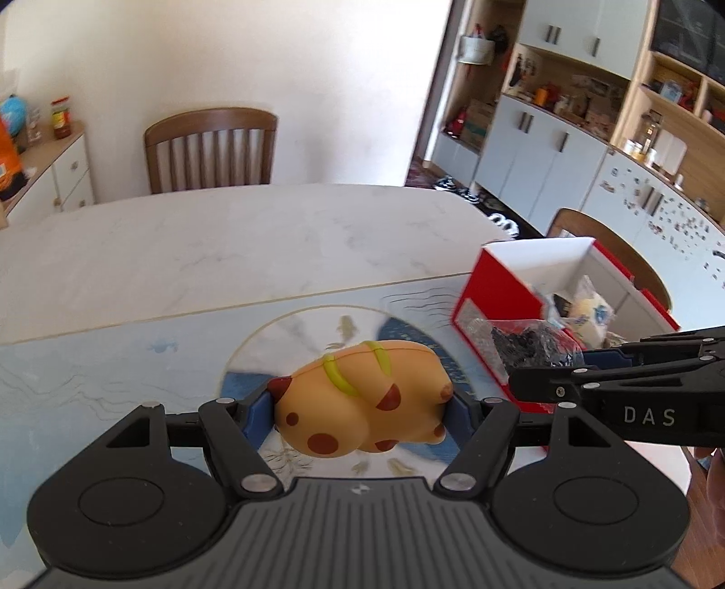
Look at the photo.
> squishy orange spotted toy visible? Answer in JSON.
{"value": true}
